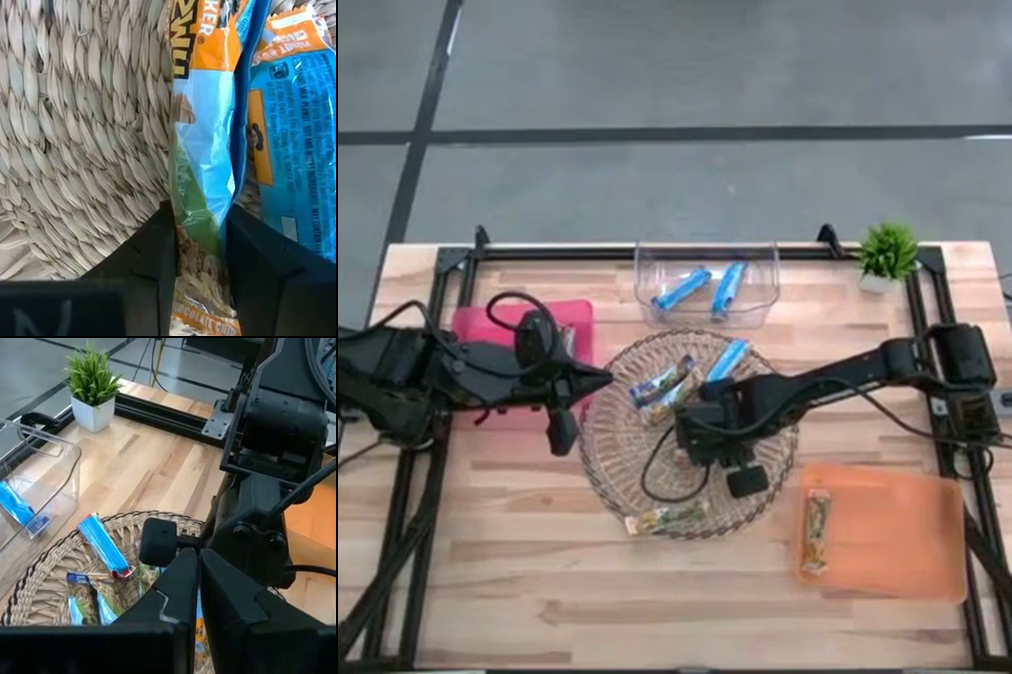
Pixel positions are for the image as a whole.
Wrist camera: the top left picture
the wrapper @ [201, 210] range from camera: 0.083 meters
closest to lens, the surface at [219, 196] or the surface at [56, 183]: The surface at [219, 196]
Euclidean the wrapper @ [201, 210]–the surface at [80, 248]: 0.054 meters
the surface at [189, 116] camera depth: 0.078 meters
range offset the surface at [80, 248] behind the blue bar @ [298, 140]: 0.026 meters
